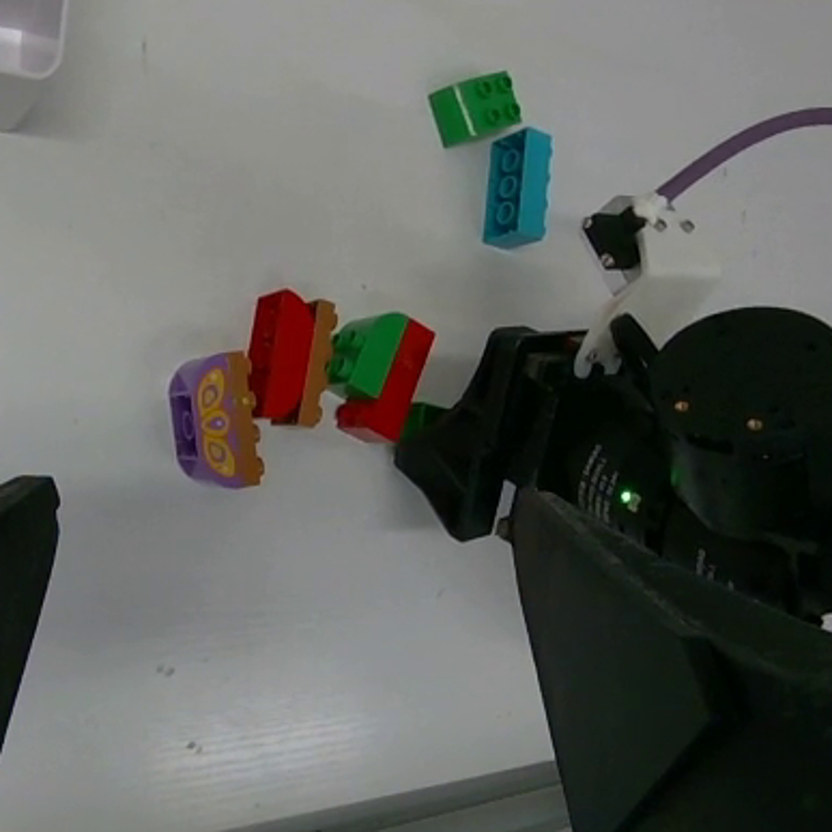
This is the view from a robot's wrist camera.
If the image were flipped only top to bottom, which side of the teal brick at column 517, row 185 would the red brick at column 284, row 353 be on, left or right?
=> left
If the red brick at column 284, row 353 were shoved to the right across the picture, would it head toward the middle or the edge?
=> the middle
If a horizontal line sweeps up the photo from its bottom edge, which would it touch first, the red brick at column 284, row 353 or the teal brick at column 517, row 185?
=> the red brick
